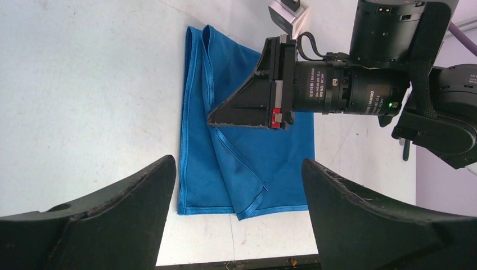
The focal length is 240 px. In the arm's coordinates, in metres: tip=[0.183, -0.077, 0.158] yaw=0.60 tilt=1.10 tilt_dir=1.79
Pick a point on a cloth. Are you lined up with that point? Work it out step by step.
Cloth: at (241, 161)
Going straight down, the gripper lands at: (157, 162)
Gap right in the image: about 0.113 m
Gap up in the image: about 0.000 m
Image right, in the arm's axes = (cos(yaw), sin(yaw)) = (cos(0.60), sin(0.60)) = (0.825, 0.565)
Image up, in the arm's axes = (-sin(yaw), cos(yaw)) = (-0.565, 0.825)
Move = gap right * image right + gap up * image up = 0.113 * (0.825, 0.565) + 0.000 * (-0.565, 0.825) = (0.093, 0.064) m
Target = tip + move = (0.183, -0.077) + (0.093, 0.064) = (0.276, -0.013) m
Distance to move = sqrt(0.093^2 + 0.064^2) = 0.113 m
Lined up (within 0.02 m)? 0.113 >= 0.02, so no
